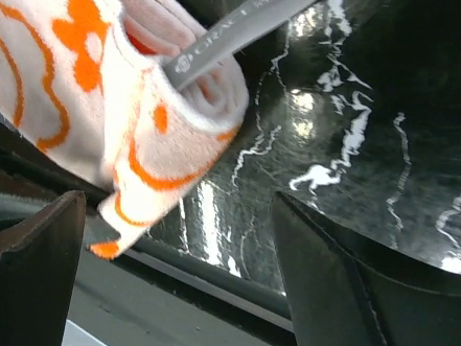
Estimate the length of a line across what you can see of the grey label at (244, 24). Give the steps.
Actual span ≈ 1.2 cm
Edge pixels: (234, 9), (254, 40)
Apparent span = √((254 - 234)² + (40 - 9)²) = 37 px
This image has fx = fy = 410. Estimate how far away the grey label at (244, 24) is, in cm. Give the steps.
Distance from the camera = focal length × actual span / apparent span = 410 × 1.2 / 37 = 13.3 cm
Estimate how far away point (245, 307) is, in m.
0.25
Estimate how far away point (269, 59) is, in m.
0.16
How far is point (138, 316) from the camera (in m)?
0.32
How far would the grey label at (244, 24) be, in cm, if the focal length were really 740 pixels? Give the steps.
Distance from the camera = focal length × actual span / apparent span = 740 × 1.2 / 37 = 24.0 cm
